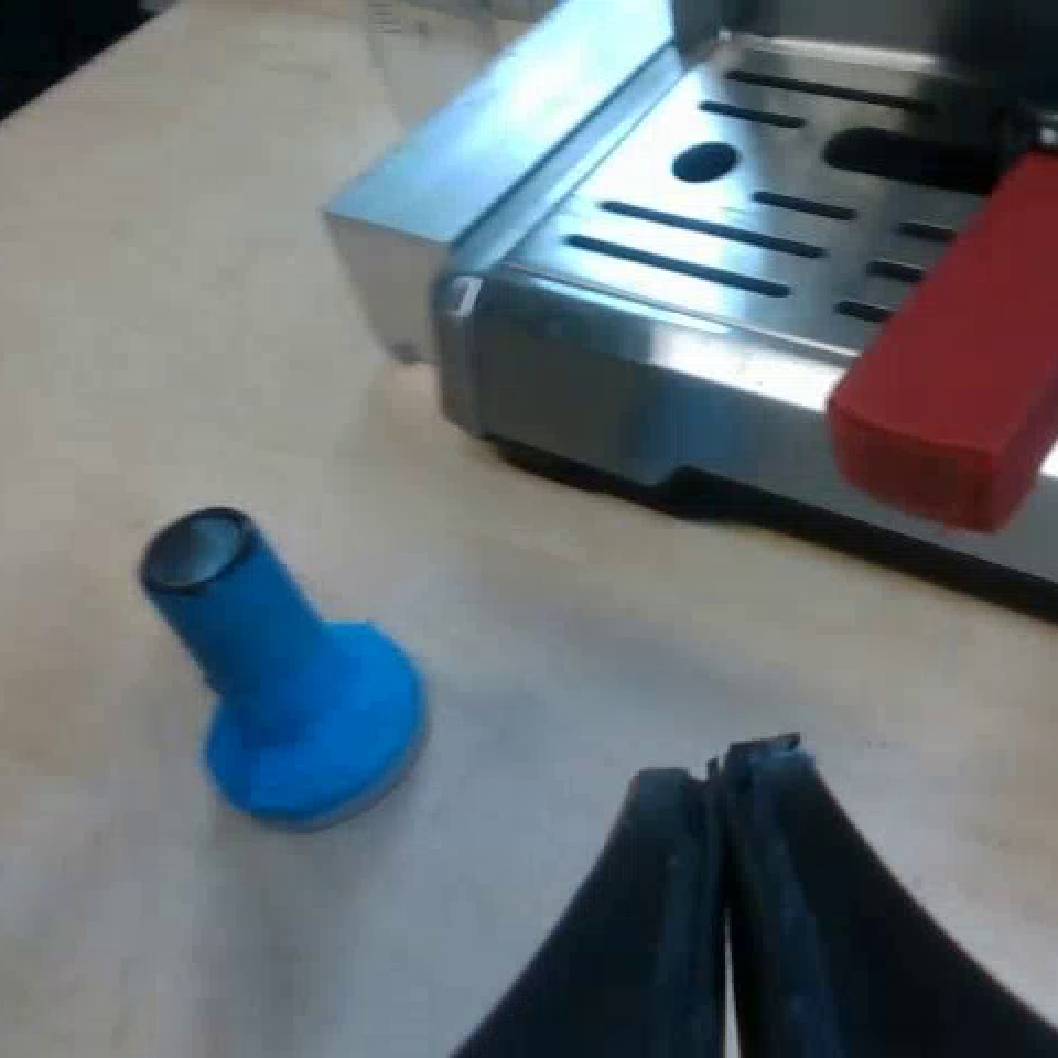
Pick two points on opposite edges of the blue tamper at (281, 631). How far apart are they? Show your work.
Physical size ≈ 7.2 cm
Edge pixels: (238, 512), (347, 812)
Size in the image = √((347 − 238)² + (812 − 512)²) = 319 px
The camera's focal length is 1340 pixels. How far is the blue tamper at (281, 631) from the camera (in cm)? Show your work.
Distance from the camera = focal length × physical size ÷ size in the image = 1340 × 7.2 ÷ 319 = 30.2 cm
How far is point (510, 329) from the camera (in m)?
0.335
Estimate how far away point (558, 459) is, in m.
0.359
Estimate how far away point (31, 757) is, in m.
0.339
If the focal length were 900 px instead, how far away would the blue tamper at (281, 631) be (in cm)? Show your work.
Distance from the camera = focal length × physical size ÷ size in the image = 900 × 7.2 ÷ 319 = 20.3 cm
